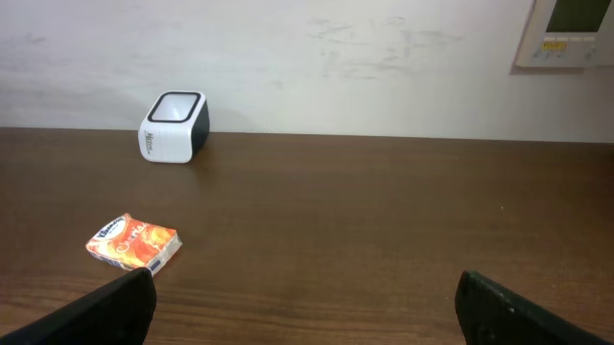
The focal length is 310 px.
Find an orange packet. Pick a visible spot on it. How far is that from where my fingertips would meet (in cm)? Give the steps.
Where the fingertips would meet: at (303, 285), depth ~ 9.5 cm
Orange packet: at (132, 243), depth ~ 31.0 cm
Ahead = object depth - fingertip depth = 31.0 - 9.5 = 21.5 cm
Right of the fingertips ~ -17.1 cm
Down from the fingertips ~ 3.8 cm
Straight-line distance = sqrt(ahead**2 + right**2 + down**2) = sqrt(21.5**2 + (-17.1)**2 + 3.8**2) = 27.7 cm
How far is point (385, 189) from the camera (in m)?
0.46
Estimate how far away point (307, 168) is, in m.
0.51
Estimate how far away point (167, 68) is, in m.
0.59
